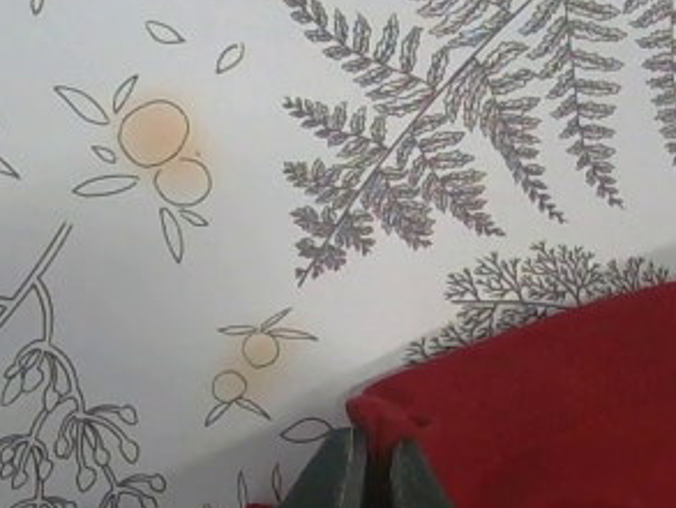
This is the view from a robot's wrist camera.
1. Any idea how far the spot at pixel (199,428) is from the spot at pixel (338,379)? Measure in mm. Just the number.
27
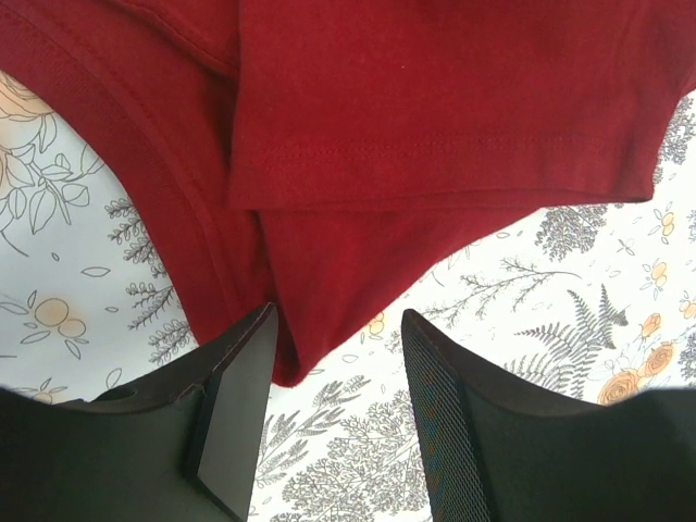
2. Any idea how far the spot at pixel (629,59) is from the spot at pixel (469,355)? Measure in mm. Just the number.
167
